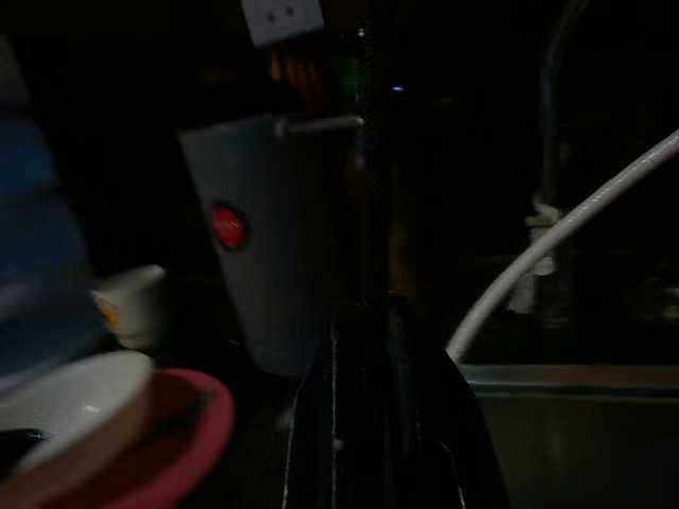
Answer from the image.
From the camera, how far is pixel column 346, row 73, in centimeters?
41.0 cm
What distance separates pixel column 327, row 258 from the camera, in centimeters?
39.7 cm
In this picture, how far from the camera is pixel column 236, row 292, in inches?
14.9 in
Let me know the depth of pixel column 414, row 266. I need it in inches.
18.2 in
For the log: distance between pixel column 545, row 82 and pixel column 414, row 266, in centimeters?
21.3 cm
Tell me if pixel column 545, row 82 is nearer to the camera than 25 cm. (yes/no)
No
